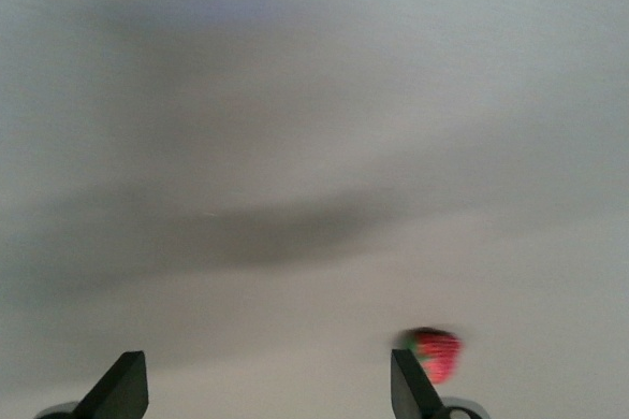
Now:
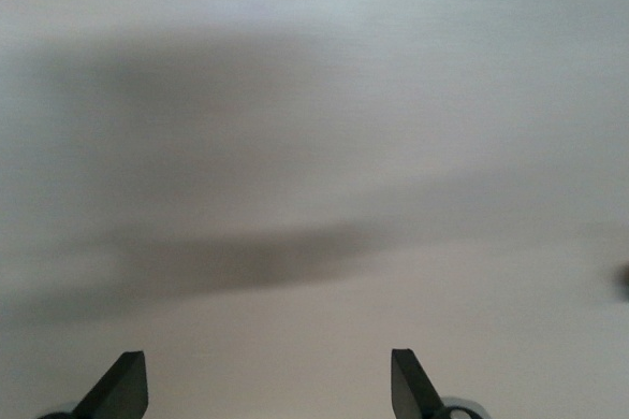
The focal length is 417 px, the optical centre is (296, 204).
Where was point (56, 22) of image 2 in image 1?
out of view
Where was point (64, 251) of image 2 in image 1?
[31, 70]
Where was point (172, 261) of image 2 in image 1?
[167, 81]
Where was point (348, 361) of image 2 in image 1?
[387, 218]
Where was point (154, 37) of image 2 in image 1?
out of view
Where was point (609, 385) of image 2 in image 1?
out of view
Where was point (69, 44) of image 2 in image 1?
out of view
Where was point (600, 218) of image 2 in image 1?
out of view
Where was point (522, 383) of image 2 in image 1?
[594, 247]
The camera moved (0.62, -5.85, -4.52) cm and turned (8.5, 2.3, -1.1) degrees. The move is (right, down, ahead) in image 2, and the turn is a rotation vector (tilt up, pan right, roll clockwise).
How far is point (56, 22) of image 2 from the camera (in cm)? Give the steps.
Same point in image 1: out of view, so can't triangulate
Depth ≈ 17.8 cm
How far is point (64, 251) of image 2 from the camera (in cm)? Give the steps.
Same point in image 1: (31, 70)
Lens distortion: small
With the camera's turn undone = (31, 70) rotated by (-8.5, -2.3, 1.1) degrees = (19, 128)
Parallax in y = 128 - 251 = -123 px
Pixels from centre = 128 - 204 = -76 px
Depth = (focal length * move down - pixels from centre * move ahead) / parallax = (417 * (-5.85) - (-76) * (-4.52)) / (-123) = (-2439.45 - 343.52) / (-123) = -2782.97 / (-123) = 22.6 cm
